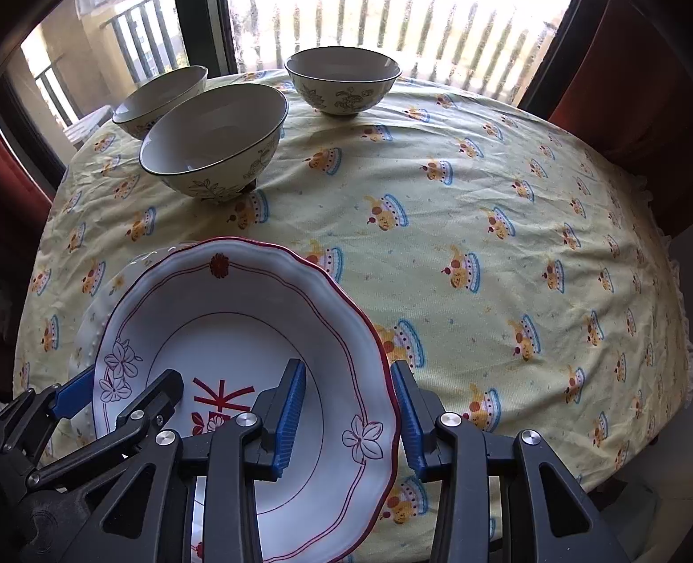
Estimate the distance between the camera and the point at <522, 438>.
Answer: 6.0 centimeters
Please identify which of the point at <467, 147> and the point at <206, 115> is nearest the camera.
Answer: the point at <206, 115>
Please tell me the depth of the point at <445, 87> as seen from the camera.
Answer: 34.7 centimeters
how far away is the point at <187, 394> from the camera in this shot
Answer: 11.9 centimeters
